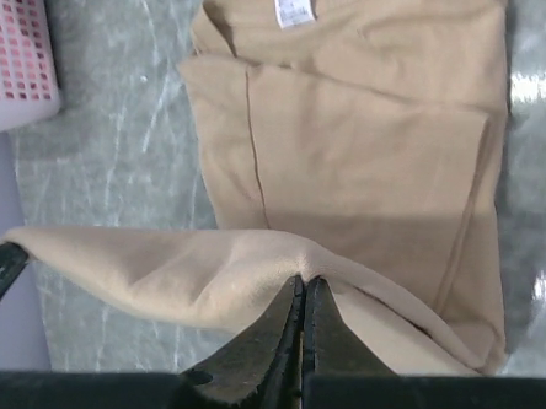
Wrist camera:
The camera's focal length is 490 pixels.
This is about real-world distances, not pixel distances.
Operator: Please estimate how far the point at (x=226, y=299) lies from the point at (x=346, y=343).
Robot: 0.115 m
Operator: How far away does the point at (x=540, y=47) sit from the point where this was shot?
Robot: 0.232 m
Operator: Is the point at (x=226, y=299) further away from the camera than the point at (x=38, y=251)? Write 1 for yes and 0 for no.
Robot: 0
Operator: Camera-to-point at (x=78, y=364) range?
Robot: 0.673 m
